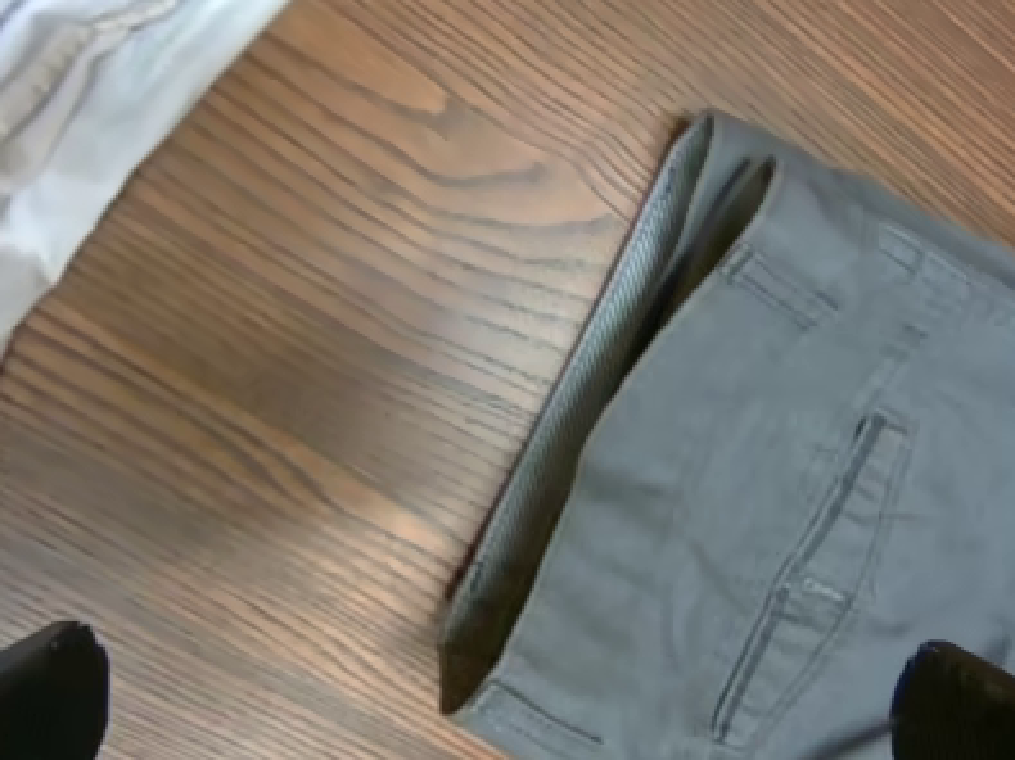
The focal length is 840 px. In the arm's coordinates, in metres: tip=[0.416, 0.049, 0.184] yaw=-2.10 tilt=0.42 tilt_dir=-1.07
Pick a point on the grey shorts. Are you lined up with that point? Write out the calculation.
Grey shorts: at (872, 455)
Going straight down, the gripper lands at: (377, 423)
Error right in the picture ≈ 0.188 m
Error up in the picture ≈ -0.016 m
Picture right, in the arm's axes = (cos(yaw), sin(yaw)) = (cos(-2.10), sin(-2.10)) = (-0.505, -0.863)
Picture up, in the arm's axes = (-sin(yaw), cos(yaw)) = (0.863, -0.505)
Move = error right × picture right + error up × picture up = 0.188 × (-0.505, -0.863) + (-0.016) × (0.863, -0.505) = (-0.109, -0.154) m
Target = tip + move = (0.416, 0.049) + (-0.109, -0.154) = (0.307, -0.105) m
Length of the move = √((-0.109)² + (-0.154)²) = 0.189 m
Lined up (within 0.02 m)? 0.189 ≥ 0.02, so no
